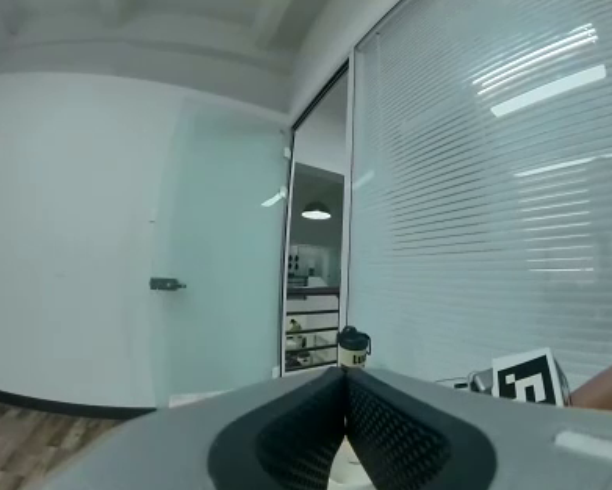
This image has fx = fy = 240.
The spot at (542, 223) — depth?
Approximately 14.2 inches

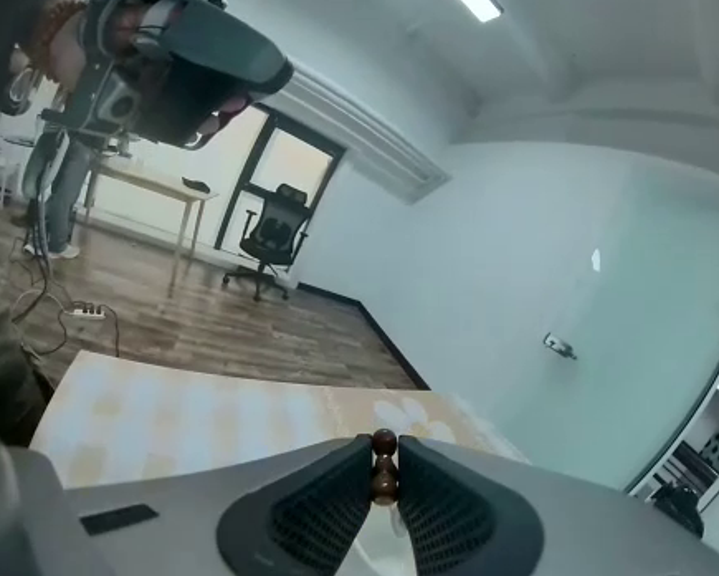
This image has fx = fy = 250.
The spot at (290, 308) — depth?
Approximately 103.2 inches

